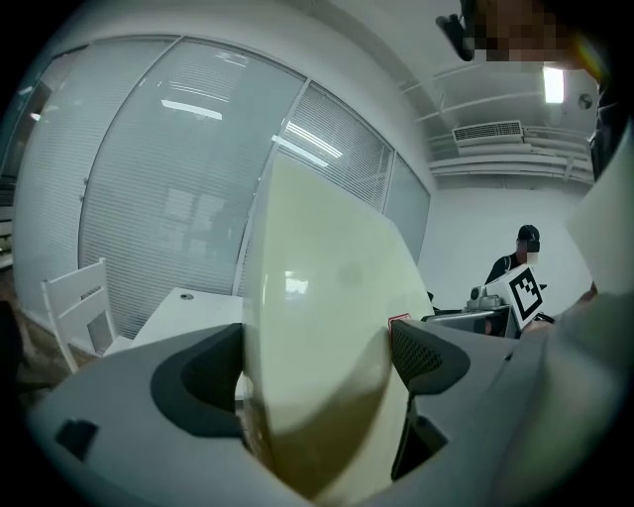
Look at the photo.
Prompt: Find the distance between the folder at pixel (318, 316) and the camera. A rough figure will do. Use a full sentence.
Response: The camera is separated from the folder at pixel (318, 316) by 79 millimeters.

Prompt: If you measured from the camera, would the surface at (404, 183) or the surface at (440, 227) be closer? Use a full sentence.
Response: Of the surface at (404, 183) and the surface at (440, 227), nearest the camera position is the surface at (404, 183).

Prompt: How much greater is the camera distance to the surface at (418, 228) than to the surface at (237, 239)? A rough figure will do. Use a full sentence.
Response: The range offset of the surface at (418, 228) beyond the surface at (237, 239) is 952 millimeters.

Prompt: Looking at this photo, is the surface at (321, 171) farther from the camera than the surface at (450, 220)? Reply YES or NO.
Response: NO.

